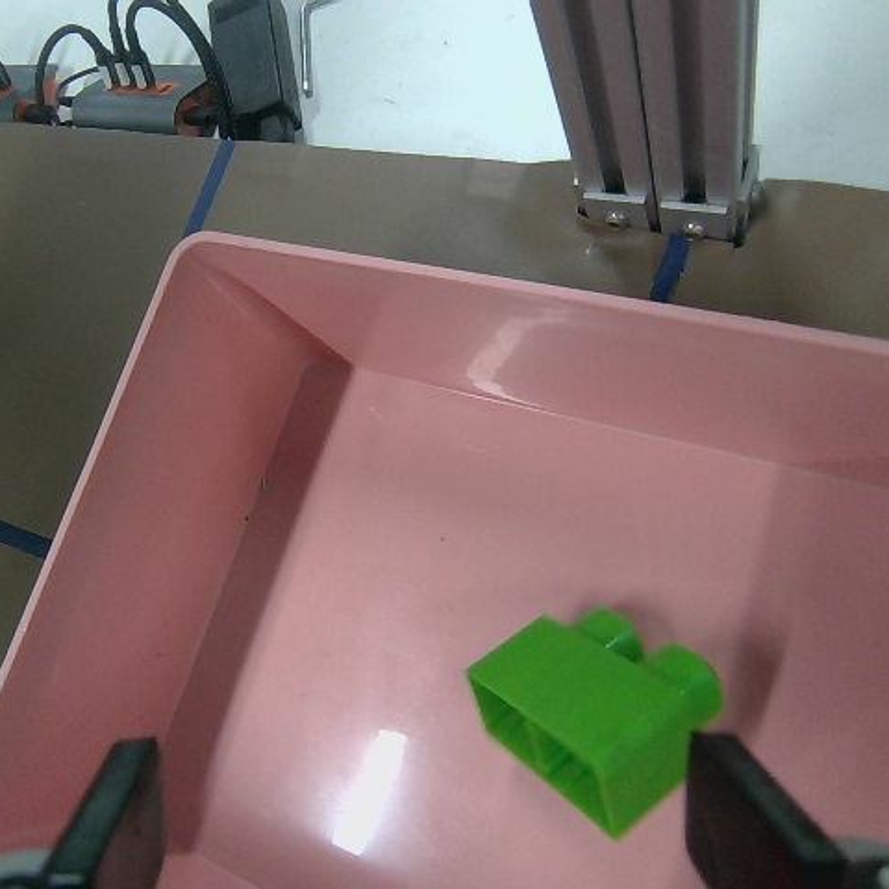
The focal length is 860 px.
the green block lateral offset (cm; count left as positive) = -6.4
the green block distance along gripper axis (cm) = 10.4
